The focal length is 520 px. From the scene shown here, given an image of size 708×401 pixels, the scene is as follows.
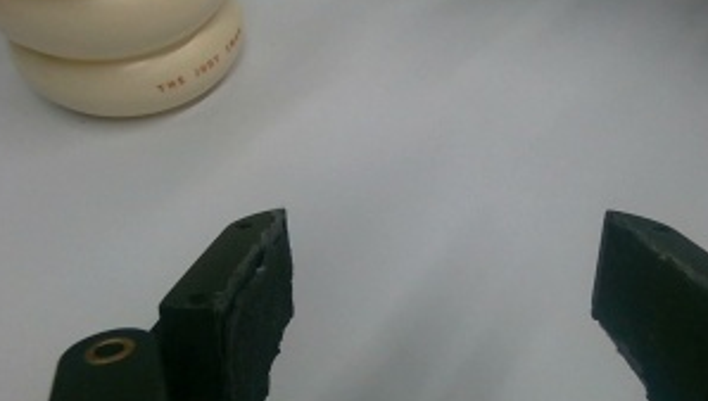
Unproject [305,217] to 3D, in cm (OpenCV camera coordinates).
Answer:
(-2.0, 0.7, 22.0)

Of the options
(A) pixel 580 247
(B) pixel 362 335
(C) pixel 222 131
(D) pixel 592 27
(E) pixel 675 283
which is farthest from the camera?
(D) pixel 592 27

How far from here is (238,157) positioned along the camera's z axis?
23.8 centimetres

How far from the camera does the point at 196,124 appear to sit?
0.25 meters

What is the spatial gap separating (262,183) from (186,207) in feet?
0.11

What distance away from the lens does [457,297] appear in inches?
7.86

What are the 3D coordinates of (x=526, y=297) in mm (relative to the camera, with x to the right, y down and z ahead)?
(69, 39, 200)

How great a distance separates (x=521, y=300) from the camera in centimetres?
19.9

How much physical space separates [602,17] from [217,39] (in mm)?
226

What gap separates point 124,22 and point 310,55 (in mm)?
97

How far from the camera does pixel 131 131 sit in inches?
9.66

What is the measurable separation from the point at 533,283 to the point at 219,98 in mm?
170

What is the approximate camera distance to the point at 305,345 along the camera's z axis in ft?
0.62

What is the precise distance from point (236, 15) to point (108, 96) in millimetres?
71

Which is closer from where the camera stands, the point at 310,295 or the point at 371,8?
the point at 310,295

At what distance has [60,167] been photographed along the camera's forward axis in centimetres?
23.3

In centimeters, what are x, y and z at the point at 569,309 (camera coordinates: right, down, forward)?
(8.6, 4.4, 19.7)

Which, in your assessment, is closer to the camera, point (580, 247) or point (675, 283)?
point (675, 283)

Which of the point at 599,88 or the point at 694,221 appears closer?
the point at 694,221

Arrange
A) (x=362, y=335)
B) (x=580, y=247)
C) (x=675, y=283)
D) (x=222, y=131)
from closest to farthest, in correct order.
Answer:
1. (x=675, y=283)
2. (x=362, y=335)
3. (x=580, y=247)
4. (x=222, y=131)

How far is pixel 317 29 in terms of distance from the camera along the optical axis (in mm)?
291

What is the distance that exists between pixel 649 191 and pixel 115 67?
24.3cm

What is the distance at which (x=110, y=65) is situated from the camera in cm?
22.3
